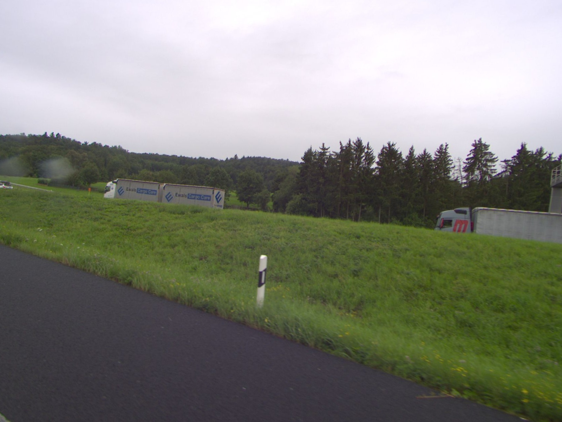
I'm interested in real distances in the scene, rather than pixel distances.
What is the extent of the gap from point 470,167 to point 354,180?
23.4m

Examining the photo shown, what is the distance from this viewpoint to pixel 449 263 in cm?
948

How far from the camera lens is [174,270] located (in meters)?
9.15

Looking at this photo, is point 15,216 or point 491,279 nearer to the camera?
point 491,279

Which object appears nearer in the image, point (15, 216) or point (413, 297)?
point (413, 297)

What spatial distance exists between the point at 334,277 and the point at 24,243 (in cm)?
822

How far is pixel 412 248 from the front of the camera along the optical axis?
10822mm

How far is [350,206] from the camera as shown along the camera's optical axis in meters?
67.5

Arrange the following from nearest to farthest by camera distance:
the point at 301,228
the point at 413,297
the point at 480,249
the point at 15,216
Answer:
1. the point at 413,297
2. the point at 480,249
3. the point at 301,228
4. the point at 15,216

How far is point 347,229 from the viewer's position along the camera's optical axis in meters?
13.3

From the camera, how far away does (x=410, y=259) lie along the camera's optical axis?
9939mm

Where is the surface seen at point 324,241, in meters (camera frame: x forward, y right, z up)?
(11.57, 1.41, -0.99)

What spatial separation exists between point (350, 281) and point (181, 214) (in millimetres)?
9957

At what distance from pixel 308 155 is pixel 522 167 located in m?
41.1

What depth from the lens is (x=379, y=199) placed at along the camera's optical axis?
63353 millimetres

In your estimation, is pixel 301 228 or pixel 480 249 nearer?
pixel 480 249

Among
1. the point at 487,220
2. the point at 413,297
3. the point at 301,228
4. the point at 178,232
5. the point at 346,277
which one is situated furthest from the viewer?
the point at 487,220

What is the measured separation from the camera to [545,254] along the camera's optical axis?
10.5m

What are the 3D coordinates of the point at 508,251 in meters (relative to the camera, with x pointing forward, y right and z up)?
(10.72, 6.80, -1.17)

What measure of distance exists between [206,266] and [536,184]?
261 feet

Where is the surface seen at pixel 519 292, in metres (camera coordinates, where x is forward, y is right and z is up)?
(7.73, 5.16, -1.70)

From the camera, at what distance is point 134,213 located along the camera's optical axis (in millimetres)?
16254

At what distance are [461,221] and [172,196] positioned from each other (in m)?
32.5
